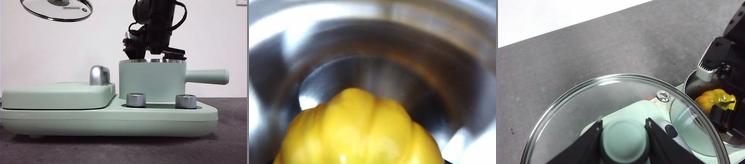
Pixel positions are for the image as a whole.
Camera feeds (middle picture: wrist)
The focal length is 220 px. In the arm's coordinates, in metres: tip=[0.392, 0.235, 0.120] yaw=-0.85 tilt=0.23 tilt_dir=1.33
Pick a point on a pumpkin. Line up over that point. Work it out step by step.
Pumpkin: pixel (359, 163)
Spot straight below the gripper: (359, 161)
Error right in the picture ≈ 0.004 m
Error up in the picture ≈ 0.020 m
Picture right, in the arm's axes = (cos(yaw), sin(yaw)) = (cos(-0.85), sin(-0.85)) = (0.660, -0.751)
Picture up, in the arm's axes = (-sin(yaw), cos(yaw)) = (0.751, 0.660)
Move = error right × picture right + error up × picture up = 0.004 × (0.660, -0.751) + 0.020 × (0.751, 0.660) = (0.018, 0.010) m
Goal = tip + move = (0.392, 0.235) + (0.018, 0.010) = (0.410, 0.245) m
Distance to move = √(0.018² + 0.010²) = 0.021 m
Lined up already (within 0.02 m)? 0.021 ≥ 0.02, so no
